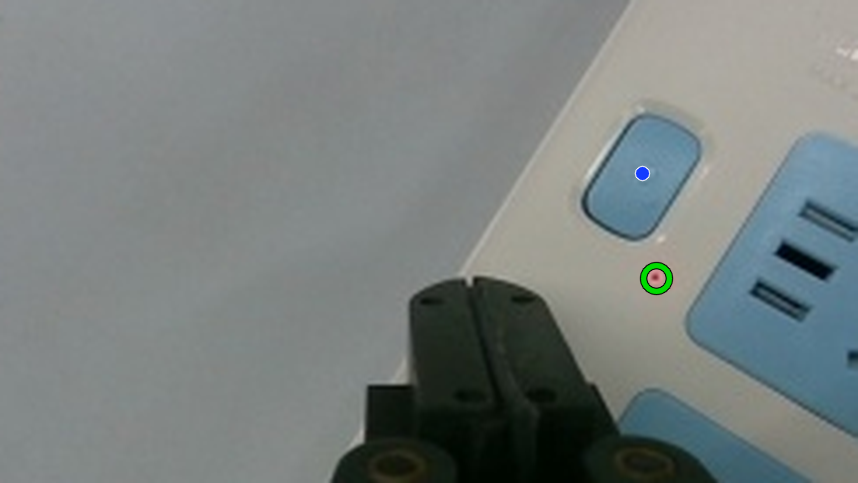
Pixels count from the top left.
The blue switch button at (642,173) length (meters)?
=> 0.018 meters
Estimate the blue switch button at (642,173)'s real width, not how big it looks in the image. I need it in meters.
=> 0.012 meters
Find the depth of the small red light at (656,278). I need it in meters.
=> 0.107 meters
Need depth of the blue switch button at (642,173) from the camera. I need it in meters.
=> 0.110 meters
